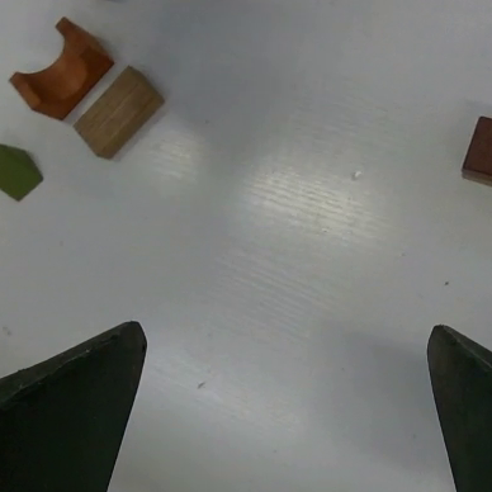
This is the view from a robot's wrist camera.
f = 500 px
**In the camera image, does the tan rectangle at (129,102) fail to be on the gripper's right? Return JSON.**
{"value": "yes"}

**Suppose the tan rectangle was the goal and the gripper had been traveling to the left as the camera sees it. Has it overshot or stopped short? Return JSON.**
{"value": "stopped short"}

